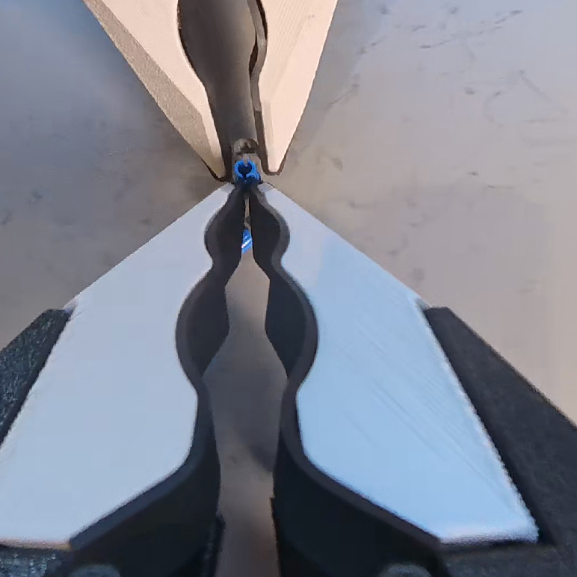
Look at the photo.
Query: Along the viewing direction, how far away is the surface at <69, 438>? Use cm.
Result: 7.4
Query: Tell me how far into the scene the surface at <557, 371> sits, measured from the camera. Use cm.
Result: 15.6
Query: Estimate how far from the lens the surface at <179, 453> is. Use cm.
Result: 7.3
Query: If you measured straight from the surface at <69, 438> to the surface at <321, 506> with a ruler, what would you get? Use cm.
Result: 3.2
